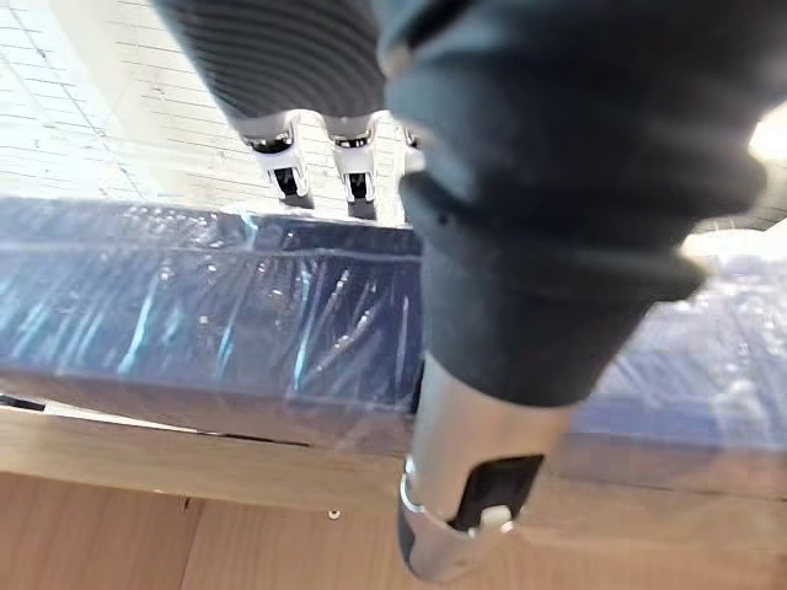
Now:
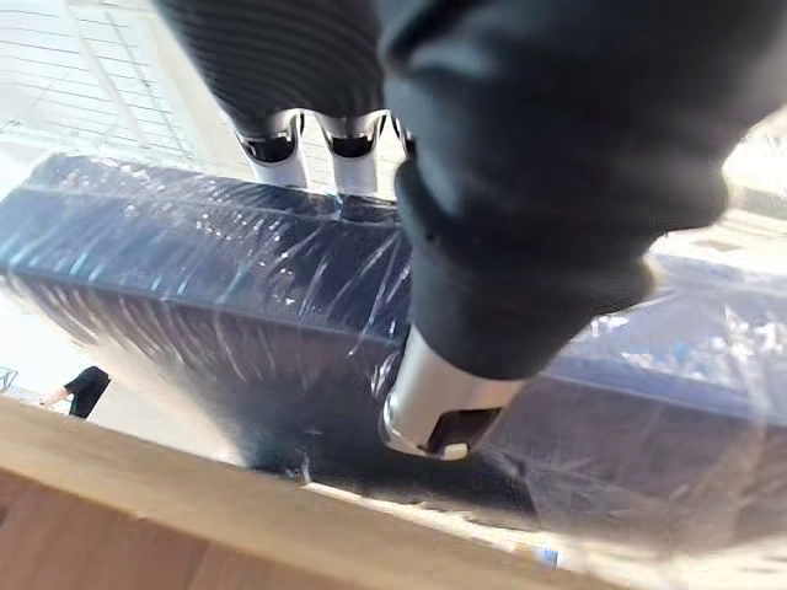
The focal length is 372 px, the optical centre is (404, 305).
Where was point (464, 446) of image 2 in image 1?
on the gripper
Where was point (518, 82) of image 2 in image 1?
on the gripper
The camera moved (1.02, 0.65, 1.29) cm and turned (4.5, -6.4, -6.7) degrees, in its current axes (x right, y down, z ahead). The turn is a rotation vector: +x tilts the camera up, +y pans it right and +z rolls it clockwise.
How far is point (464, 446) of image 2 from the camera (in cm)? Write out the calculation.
In image 1: it moves with the camera, so can't triangulate
Depth by eye ≈ 9.6 cm
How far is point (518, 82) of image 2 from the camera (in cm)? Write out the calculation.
In image 1: it moves with the camera, so can't triangulate
Depth by eye ≈ 3.8 cm
